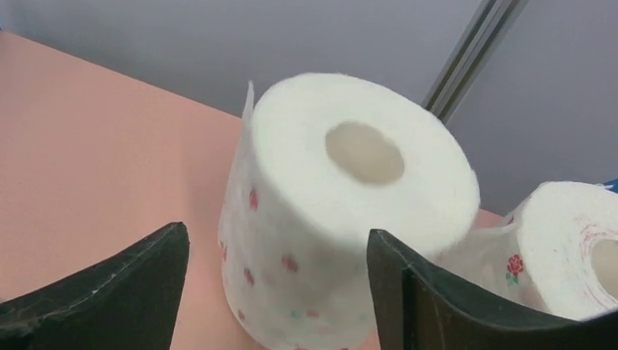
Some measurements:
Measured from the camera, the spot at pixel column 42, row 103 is 31 cm away.
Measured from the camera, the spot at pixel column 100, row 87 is 34 cm away.
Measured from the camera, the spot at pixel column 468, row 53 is 51 cm away.
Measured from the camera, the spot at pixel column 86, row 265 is 24 cm away.
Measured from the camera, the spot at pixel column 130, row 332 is 9 cm away.
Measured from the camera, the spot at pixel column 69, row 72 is 34 cm away.
